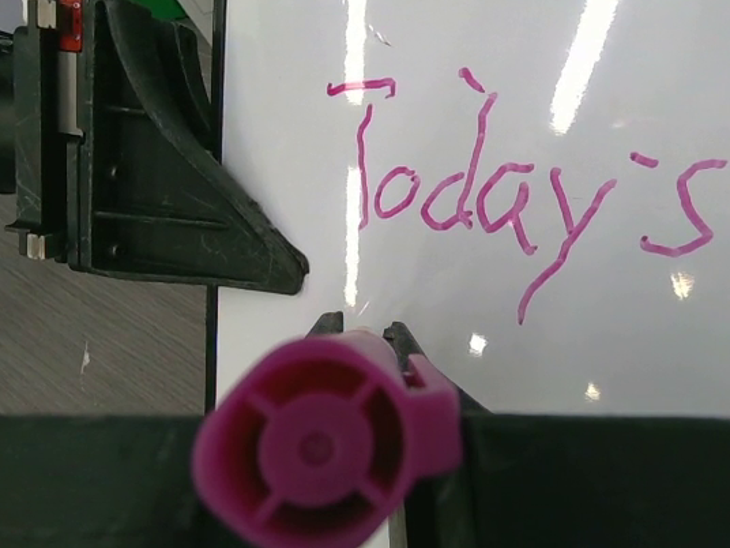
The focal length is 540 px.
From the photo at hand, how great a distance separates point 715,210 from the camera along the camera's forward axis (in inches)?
5.86

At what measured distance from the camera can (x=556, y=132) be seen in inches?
6.48

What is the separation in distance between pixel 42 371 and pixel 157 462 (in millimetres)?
416

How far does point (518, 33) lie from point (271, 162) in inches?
4.02

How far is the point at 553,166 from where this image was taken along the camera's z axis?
16.6cm

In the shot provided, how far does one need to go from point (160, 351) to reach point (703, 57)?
33.4cm

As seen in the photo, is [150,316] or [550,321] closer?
[550,321]

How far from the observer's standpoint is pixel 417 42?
0.18m

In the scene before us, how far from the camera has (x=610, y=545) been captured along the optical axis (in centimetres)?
3.0

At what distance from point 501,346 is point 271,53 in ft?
0.46

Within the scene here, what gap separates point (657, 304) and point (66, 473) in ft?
0.54

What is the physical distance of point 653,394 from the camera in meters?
0.16

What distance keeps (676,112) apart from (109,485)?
168mm

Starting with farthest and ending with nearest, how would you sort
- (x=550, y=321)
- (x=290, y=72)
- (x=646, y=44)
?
(x=290, y=72)
(x=550, y=321)
(x=646, y=44)

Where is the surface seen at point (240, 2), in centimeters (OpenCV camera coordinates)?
(-4.8, -10.6, 20.5)

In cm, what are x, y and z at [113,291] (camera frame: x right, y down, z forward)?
(-18.3, 1.2, 39.0)

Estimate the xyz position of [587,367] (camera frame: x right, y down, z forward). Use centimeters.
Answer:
(7.2, 3.0, 17.2)

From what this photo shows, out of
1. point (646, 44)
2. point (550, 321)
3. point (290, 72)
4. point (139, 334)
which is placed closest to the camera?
point (646, 44)

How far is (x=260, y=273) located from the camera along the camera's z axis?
0.21 metres

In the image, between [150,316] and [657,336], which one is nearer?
[657,336]

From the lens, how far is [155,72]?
0.20 meters

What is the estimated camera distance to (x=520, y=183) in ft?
0.56
